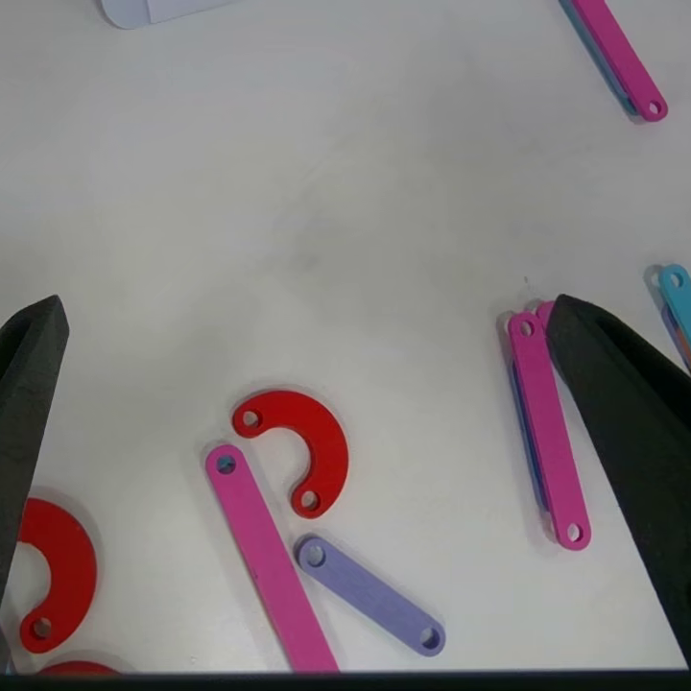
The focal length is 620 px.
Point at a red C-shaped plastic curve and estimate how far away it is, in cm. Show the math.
Position in the image: (52, 531)
Edge pixels: (56, 506), (59, 644)
Size in pixels = √((59 - 56)² + (644 - 506)²) = 138 px
Physical size ≈ 6.1 cm
Depth = focal length · physical size / size in pixels = 620 · 6.1 / 138 = 27.4 cm
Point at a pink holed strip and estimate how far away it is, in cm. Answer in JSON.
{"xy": [265, 555], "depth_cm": 29.8}
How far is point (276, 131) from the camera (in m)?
0.359
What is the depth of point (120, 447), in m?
0.305
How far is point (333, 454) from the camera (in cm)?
31.9
